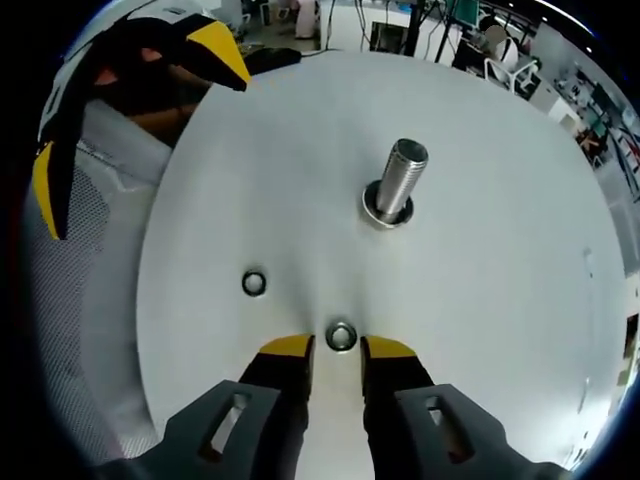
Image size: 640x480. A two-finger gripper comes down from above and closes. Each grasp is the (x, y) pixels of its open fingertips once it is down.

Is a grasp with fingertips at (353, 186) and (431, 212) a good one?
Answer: Yes

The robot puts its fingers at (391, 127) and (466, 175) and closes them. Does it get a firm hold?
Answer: No

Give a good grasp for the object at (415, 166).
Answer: [[355, 176], [433, 196]]

